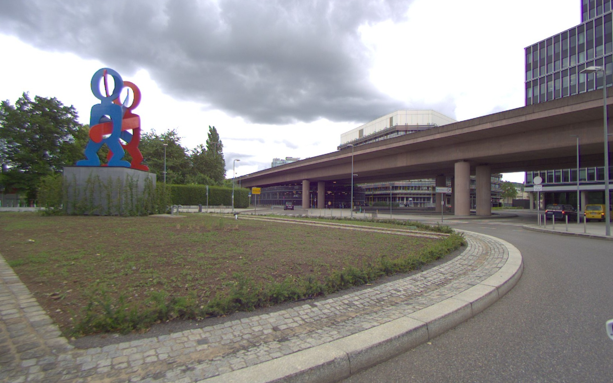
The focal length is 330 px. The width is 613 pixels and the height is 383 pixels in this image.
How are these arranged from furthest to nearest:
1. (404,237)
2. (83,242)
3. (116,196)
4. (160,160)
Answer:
(160,160), (116,196), (404,237), (83,242)

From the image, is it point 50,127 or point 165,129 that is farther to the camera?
point 165,129

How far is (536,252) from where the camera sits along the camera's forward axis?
9427 millimetres

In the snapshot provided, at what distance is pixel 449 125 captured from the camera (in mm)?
43279

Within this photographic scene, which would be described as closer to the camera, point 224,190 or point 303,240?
point 303,240

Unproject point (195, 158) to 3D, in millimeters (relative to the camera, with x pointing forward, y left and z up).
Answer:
(65773, 22415, 6446)

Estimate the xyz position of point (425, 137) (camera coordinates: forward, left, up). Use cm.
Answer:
(4766, -1733, 752)

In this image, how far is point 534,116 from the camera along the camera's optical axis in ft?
115

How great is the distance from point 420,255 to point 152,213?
546 inches

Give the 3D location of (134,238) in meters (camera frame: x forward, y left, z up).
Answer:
(8.50, 4.49, -1.19)

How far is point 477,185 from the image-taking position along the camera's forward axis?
49.2 meters

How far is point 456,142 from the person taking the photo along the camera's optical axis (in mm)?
47126

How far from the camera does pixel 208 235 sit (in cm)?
941

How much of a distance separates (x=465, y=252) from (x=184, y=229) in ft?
27.0

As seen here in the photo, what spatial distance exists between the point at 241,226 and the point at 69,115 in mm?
44832

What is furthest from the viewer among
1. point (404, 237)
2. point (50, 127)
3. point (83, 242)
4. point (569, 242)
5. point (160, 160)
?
point (160, 160)

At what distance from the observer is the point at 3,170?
40.4 metres

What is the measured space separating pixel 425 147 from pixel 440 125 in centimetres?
747

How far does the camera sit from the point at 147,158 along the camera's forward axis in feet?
196

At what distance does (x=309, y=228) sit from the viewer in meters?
12.1

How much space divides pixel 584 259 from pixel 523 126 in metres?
36.2

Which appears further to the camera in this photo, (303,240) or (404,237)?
(404,237)

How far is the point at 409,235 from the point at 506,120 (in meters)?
33.1
